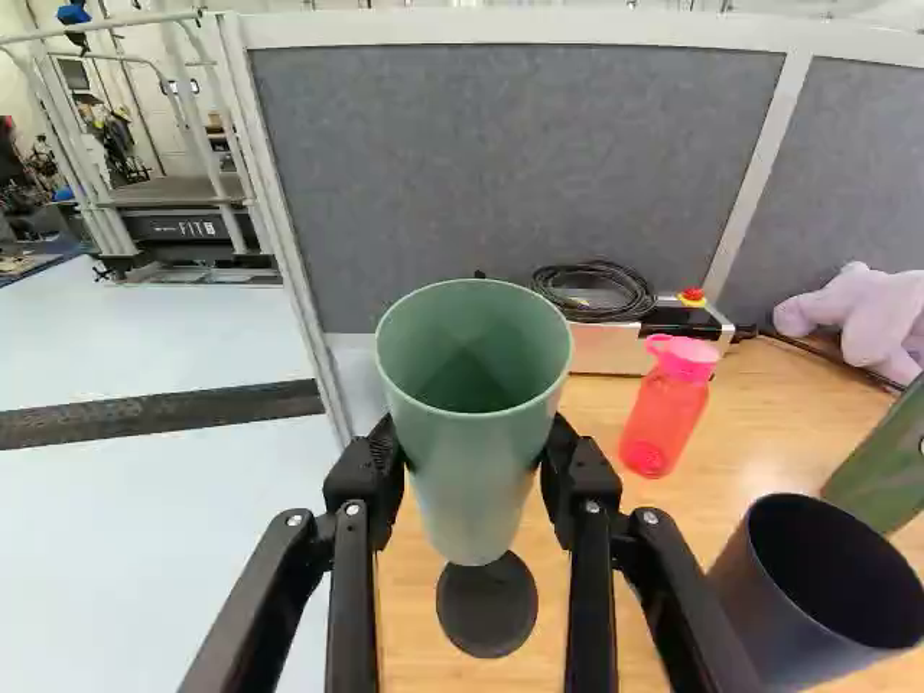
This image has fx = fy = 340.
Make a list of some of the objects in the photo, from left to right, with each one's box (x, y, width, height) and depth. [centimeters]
black round disc: [436, 552, 103, 106], 29.9 cm
coiled black cable: [531, 260, 126, 63], 61.1 cm
metal control box: [569, 295, 166, 80], 54.0 cm
pink water bottle: [618, 334, 101, 144], 35.0 cm
red emergency stop button: [679, 287, 27, 21], 57.2 cm
dark gray cup: [709, 494, 215, 198], 22.3 cm

